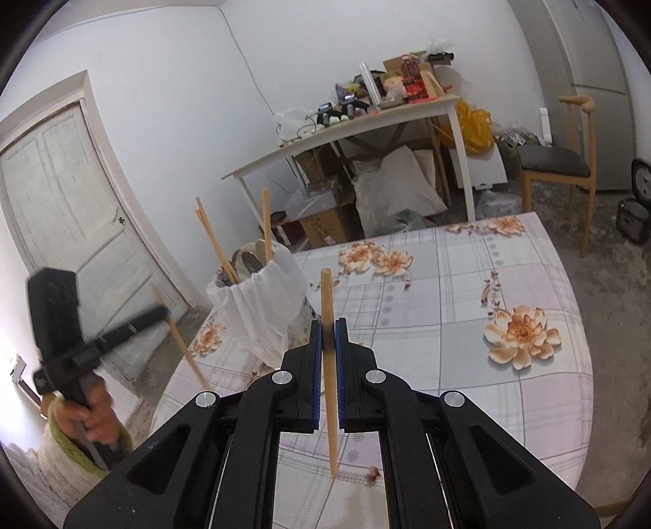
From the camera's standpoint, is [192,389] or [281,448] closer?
[281,448]

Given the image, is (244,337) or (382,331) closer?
(244,337)

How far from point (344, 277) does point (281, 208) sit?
5.835 feet

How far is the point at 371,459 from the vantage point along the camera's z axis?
0.668 feet

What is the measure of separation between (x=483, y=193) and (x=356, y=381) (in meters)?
1.686

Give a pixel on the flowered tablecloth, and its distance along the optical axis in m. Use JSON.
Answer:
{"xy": [467, 325], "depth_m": 0.291}

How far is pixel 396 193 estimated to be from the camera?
1398mm

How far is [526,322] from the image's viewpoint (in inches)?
9.72

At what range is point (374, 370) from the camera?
7.9cm

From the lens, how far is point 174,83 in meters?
1.222

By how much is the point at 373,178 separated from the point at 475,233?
3.321 feet

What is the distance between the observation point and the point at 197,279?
154.1 cm

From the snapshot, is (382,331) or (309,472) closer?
(309,472)

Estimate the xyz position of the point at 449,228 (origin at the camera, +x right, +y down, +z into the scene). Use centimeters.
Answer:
(24.3, -8.2, 47.7)

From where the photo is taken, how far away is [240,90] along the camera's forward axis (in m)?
1.806

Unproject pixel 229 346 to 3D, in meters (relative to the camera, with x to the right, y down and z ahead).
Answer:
(-0.203, 0.154, 0.445)

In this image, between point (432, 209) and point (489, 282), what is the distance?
119.6 cm

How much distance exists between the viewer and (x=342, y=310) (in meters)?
0.413
